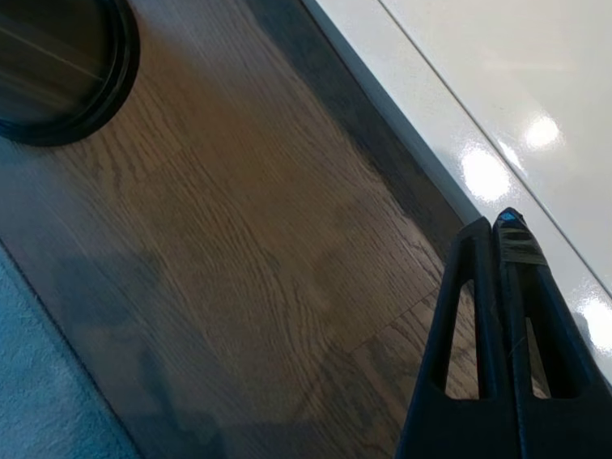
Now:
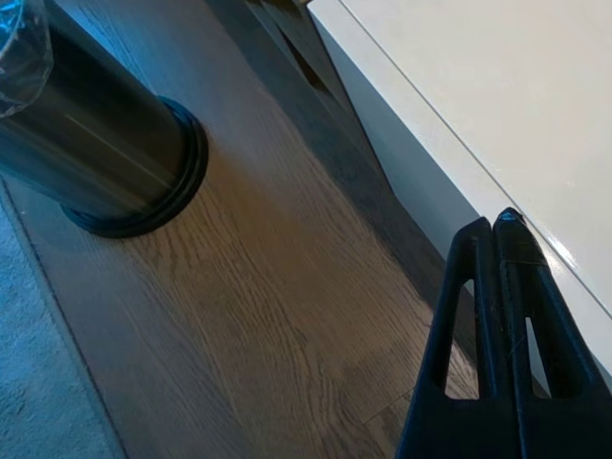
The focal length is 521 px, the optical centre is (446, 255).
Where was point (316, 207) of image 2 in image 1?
[277, 105]
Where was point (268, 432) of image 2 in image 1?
[246, 363]
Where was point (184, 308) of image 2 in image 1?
[137, 229]
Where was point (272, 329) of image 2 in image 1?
[239, 252]
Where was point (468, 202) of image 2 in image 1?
[460, 183]
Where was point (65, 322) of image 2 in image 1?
[2, 247]
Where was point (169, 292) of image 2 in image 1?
[117, 211]
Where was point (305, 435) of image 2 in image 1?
[286, 366]
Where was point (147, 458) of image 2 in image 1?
[120, 391]
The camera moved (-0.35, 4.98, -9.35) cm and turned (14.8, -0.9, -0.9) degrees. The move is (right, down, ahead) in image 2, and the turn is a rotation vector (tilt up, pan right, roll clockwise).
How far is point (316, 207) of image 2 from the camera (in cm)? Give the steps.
Match in image 1: (277, 105)
Lens distortion: small
Without the rotation = (277, 105) rotated by (-14.8, 0.9, 0.9) degrees = (294, 241)
Parallax in y = 241 - 207 = 34 px
Pixels from centre = 241 - 255 = -14 px
Depth = (focal length * move down - pixels from centre * move ahead) / parallax = (521 * 4.98 - (-14) * (-9.35)) / 34 = (2594.58 - 130.9) / 34 = 2463.68 / 34 = 72.5 cm
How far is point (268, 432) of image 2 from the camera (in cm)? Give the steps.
Match in image 1: (246, 363)
Lens distortion: small
Without the rotation = (246, 363) rotated by (-14.8, 0.9, 0.9) degrees = (234, 510)
Parallax in y = 510 - 432 = 78 px
Pixels from centre = 510 - 255 = 255 px
Depth = (focal length * move down - pixels from centre * move ahead) / parallax = (521 * 4.98 - 255 * (-9.35)) / 78 = (2594.58 - (-2384.25)) / 78 = 4978.83 / 78 = 63.8 cm
